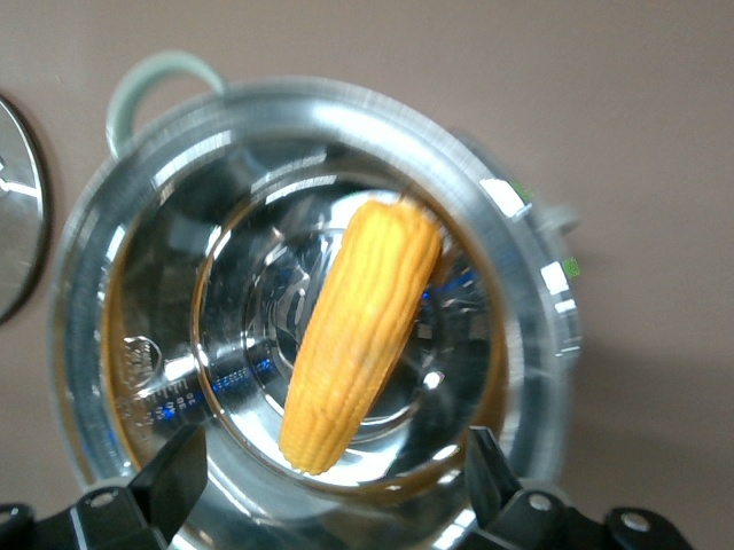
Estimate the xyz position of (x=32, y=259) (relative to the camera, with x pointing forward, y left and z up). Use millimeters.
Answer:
(375, 288, 15)

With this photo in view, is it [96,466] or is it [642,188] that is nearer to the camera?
[96,466]

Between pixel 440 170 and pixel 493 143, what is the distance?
141 mm

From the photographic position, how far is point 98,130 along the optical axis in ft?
1.209

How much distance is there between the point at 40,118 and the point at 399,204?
363 millimetres

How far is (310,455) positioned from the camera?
0.733ft

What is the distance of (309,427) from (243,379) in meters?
0.076

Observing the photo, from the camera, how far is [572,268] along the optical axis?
27.4 centimetres

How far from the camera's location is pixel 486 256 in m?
0.164

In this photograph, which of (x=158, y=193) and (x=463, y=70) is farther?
(x=463, y=70)

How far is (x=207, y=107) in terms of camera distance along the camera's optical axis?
0.578 feet

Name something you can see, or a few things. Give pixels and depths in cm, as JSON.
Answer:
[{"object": "corn", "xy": [361, 328], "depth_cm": 20.1}, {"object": "pot", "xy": [540, 332], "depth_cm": 15.9}]

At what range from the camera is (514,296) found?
0.529ft

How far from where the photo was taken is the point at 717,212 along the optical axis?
254mm

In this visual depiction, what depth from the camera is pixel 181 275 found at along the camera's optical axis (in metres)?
0.237

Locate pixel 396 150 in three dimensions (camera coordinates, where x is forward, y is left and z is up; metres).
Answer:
(0.166, -0.010, 0.047)

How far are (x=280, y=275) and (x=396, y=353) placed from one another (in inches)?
3.79

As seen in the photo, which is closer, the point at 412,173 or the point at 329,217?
the point at 412,173
